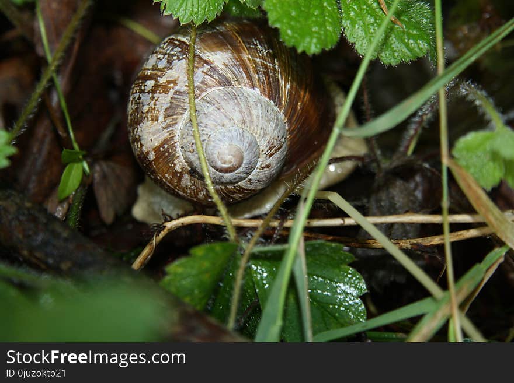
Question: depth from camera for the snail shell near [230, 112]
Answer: 147 millimeters

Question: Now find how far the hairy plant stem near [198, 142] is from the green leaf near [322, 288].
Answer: 36 millimeters

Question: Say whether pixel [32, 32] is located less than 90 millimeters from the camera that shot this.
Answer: no

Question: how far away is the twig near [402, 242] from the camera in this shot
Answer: 142 millimeters

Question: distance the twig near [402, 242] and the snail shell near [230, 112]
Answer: 42 millimeters

